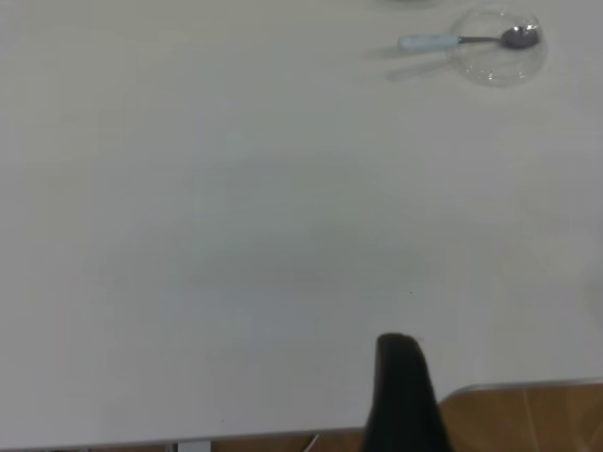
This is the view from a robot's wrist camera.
How far is the lid seen at (501, 64) to the spot at pixel (23, 356)? Tell me briefly.
Straight-line distance, the lid seen at (501, 64) to the spot at pixel (23, 356): 46.7 cm.
How far is the spoon seen at (449, 43) to the spot at pixel (318, 409)? Tell me briefly.
Straight-line distance, the spoon seen at (449, 43) to the spot at pixel (318, 409): 34.9 cm.
How far is the spot at pixel (232, 384) to the spot at pixel (598, 196)? Tell me briefly.
Straight-line distance, the spot at pixel (232, 384) to the spot at pixel (598, 196): 32.5 cm.
How far is the spot at pixel (536, 48) to the spot at pixel (0, 62)? Tell me briefly.
Straight-line distance, the spot at pixel (536, 48) to the spot at pixel (0, 62): 49.0 cm.
